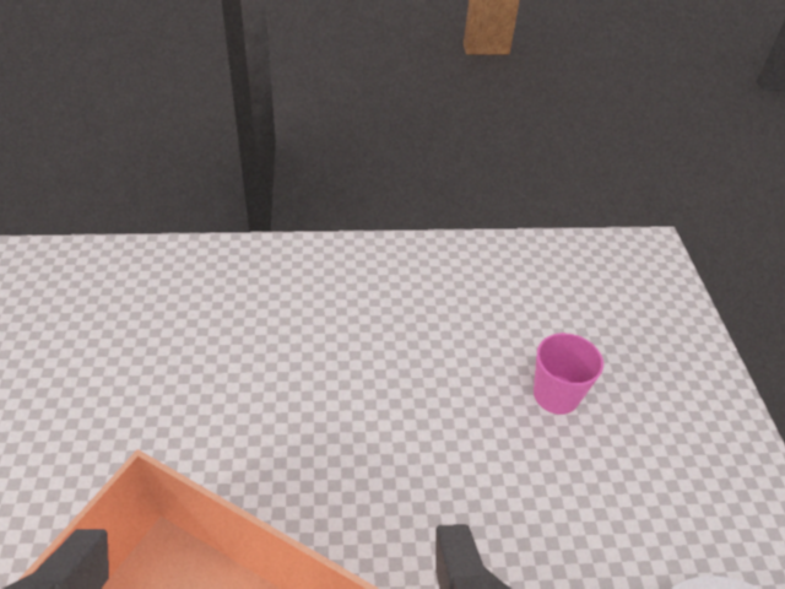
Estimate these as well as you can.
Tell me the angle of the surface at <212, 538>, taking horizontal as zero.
about 90°
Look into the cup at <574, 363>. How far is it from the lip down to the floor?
about 4.0 cm
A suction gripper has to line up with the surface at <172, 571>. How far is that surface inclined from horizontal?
about 0°
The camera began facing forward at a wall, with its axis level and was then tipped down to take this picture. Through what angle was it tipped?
about 47°
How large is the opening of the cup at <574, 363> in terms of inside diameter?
about 4.2 cm
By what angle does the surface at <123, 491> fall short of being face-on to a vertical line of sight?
about 90°
